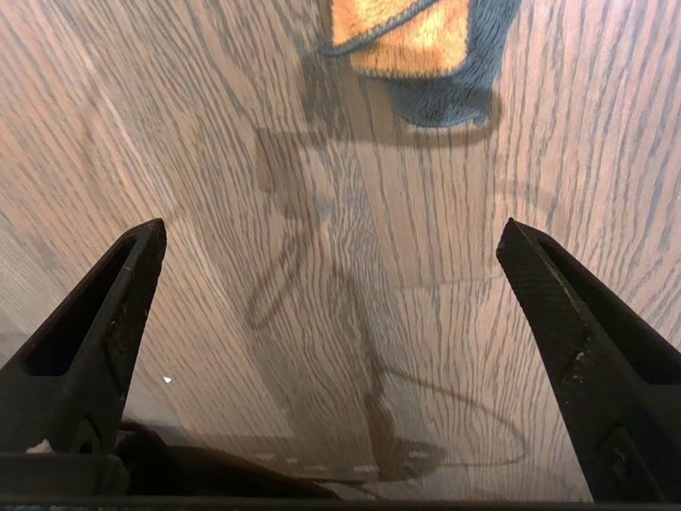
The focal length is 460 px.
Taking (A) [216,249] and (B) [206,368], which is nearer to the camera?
(A) [216,249]

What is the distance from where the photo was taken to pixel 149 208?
0.925 feet

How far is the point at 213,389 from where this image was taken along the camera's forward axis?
41.5 centimetres

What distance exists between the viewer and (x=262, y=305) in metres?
0.334

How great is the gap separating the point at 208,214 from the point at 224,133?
0.059 metres

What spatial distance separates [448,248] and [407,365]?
123 mm

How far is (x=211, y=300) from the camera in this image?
33.4 cm

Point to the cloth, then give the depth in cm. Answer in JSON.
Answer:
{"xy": [404, 35], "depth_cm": 18.1}

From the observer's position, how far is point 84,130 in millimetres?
247

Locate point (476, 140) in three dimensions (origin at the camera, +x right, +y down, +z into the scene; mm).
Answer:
(69, -60, 245)

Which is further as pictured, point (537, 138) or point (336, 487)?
point (336, 487)

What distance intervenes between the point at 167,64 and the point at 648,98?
9.25 inches

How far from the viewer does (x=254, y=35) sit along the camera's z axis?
0.695ft

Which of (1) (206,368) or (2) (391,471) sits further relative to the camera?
(2) (391,471)

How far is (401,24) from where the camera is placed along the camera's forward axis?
177 millimetres

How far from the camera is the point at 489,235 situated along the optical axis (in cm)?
28.4

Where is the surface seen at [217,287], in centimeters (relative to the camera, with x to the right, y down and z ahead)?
(-9.2, 2.3, 32.5)

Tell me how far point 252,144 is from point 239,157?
1.1 cm
